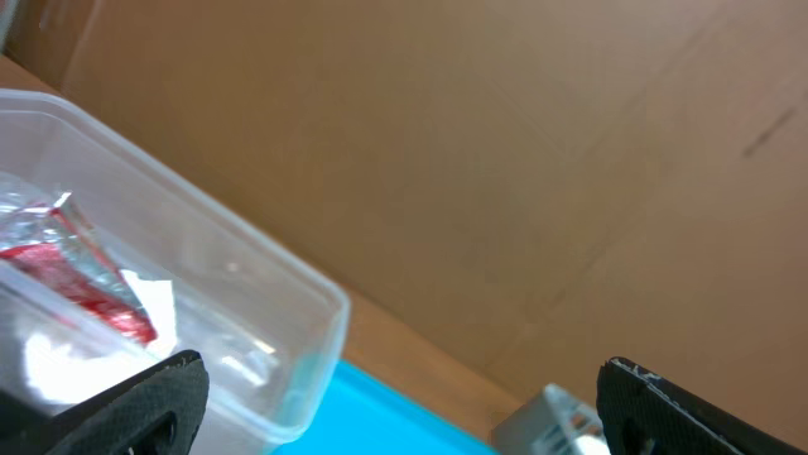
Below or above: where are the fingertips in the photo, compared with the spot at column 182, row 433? Above
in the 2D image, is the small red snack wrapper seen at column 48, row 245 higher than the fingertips Yes
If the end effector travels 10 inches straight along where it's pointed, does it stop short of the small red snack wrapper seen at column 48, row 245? No
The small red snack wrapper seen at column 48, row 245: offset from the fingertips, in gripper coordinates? Left: 19.2 centimeters; down: 3.2 centimeters; forward: 12.1 centimeters
